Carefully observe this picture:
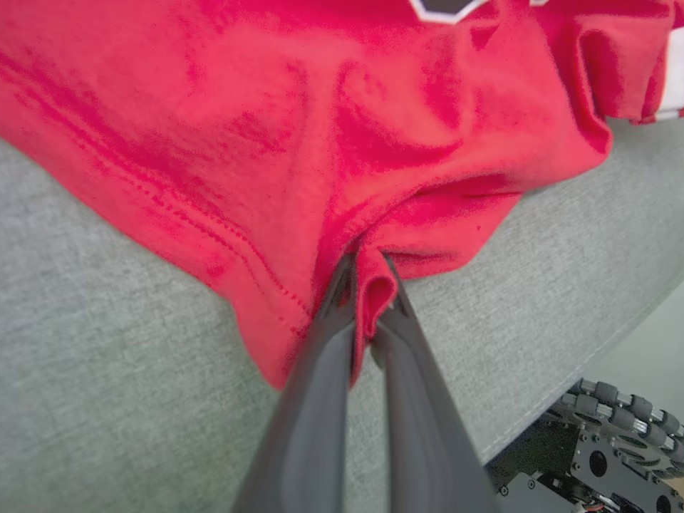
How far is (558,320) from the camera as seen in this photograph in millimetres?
148

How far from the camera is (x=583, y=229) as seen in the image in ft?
0.52

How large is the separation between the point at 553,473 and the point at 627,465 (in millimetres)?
89

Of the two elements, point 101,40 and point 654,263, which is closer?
point 101,40

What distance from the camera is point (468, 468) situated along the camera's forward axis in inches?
2.09

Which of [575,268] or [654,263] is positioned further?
[654,263]

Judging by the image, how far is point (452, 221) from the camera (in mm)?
128

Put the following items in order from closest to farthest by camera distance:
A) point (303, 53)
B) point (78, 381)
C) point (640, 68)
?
point (78, 381) → point (303, 53) → point (640, 68)

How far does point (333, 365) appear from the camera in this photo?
2.73 inches

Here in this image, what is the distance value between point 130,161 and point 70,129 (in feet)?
0.06

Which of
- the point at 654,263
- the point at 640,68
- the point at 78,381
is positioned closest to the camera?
the point at 78,381

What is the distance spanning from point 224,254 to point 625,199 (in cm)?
20.0

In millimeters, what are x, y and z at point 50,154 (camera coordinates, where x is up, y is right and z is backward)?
(27, -78, -92)

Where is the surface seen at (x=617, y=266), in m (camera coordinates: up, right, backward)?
(-0.005, 0.140, -0.166)

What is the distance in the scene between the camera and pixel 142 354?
0.09 meters

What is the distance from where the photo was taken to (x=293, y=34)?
114 millimetres

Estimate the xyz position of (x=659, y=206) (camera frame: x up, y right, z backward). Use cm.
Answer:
(2.8, 18.3, -18.4)

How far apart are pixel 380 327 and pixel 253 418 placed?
5.2cm

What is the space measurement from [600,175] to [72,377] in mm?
226

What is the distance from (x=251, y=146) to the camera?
0.348 feet

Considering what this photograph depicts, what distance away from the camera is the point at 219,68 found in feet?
0.34

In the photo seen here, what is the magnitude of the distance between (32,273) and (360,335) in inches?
3.35
